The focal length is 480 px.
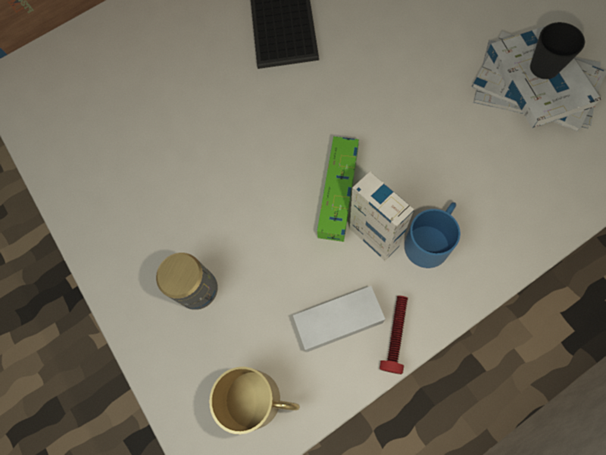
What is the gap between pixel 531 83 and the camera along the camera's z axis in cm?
88.7

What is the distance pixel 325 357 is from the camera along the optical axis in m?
0.791

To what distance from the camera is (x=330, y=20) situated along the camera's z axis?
1028mm

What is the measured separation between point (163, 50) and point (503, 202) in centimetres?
76.5

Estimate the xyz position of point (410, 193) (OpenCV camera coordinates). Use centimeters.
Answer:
(20.0, -6.2, 87.9)

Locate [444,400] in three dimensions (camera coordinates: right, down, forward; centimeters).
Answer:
(41.7, 50.9, 140.4)

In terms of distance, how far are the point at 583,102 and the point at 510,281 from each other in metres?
0.360

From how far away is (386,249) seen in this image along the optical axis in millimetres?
780

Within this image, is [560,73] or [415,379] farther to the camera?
[415,379]

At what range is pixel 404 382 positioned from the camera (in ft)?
4.684

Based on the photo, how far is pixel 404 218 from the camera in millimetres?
672

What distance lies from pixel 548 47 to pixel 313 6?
1.598 ft

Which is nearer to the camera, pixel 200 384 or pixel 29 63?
pixel 200 384

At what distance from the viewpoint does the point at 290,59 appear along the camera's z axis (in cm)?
98.4

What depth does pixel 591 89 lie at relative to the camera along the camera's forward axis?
874 millimetres

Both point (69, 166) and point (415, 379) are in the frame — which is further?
point (415, 379)

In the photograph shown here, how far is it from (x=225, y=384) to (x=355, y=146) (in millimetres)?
468
